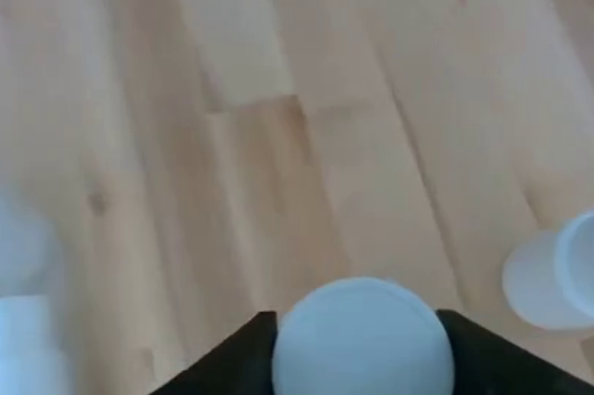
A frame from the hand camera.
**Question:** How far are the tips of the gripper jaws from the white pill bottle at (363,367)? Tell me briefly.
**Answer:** 1.9 cm from the fingertips.

